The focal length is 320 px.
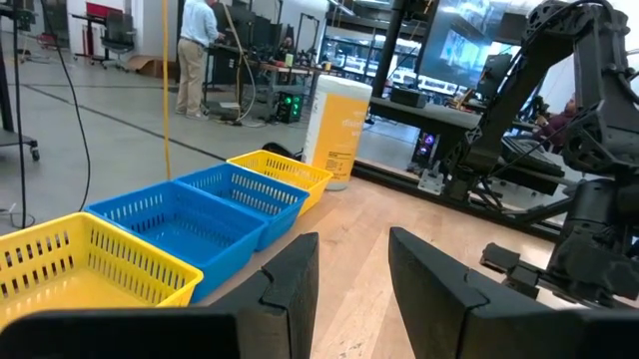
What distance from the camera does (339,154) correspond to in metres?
0.63

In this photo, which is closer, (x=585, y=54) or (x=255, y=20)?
(x=585, y=54)

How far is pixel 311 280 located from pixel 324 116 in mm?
541

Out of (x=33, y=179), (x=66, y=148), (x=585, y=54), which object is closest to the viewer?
(x=585, y=54)

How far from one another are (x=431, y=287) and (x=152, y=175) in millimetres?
2745

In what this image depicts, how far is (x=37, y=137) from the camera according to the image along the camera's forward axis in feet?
8.88

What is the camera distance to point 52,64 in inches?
203.94

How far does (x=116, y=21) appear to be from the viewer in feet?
16.78

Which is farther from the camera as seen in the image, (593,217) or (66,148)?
(66,148)

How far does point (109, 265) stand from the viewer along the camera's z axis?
12.04 inches

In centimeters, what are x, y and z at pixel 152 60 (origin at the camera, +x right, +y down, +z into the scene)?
(-292.0, -211.0, 550.9)

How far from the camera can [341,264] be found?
0.42m

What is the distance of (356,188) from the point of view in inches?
27.15

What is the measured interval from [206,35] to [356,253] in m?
3.94

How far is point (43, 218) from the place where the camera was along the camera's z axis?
5.662 feet

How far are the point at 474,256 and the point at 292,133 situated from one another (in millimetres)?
4227

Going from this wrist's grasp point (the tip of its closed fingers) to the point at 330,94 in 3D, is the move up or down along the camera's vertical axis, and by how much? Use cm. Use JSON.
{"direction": "up", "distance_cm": 18.0}

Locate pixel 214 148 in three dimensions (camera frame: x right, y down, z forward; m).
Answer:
(-1.123, -0.363, 3.357)

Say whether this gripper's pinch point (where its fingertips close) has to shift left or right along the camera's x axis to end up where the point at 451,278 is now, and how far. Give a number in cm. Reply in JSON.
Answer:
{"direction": "right", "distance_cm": 1.8}

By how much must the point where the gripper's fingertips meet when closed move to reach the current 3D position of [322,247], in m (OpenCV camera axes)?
(-0.009, 0.071, 0.341)

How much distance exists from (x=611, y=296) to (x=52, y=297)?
522 millimetres

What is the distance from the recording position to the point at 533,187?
3.313ft

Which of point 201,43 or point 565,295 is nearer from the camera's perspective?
point 565,295

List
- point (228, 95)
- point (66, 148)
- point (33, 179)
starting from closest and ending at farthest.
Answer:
point (33, 179), point (66, 148), point (228, 95)

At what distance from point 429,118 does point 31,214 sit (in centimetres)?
209.1

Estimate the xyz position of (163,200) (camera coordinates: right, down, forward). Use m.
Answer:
(-0.199, 0.022, 0.403)

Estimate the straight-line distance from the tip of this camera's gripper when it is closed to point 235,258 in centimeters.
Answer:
25.4
